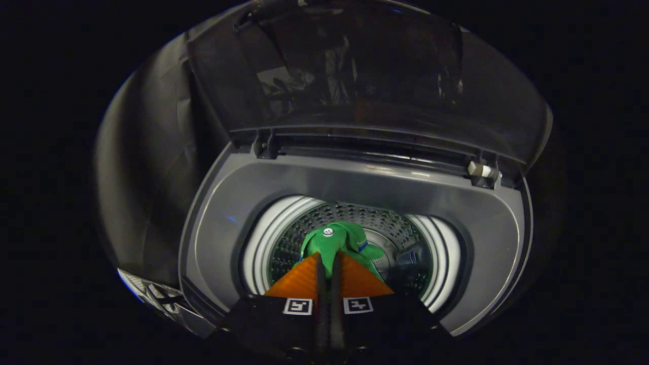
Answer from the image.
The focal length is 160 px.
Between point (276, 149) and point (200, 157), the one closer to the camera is point (276, 149).
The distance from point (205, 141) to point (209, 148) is 3.7 cm.
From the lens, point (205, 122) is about 41.8 cm away.
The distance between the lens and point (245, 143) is 21.4 cm.
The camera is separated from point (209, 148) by 47.5 cm.
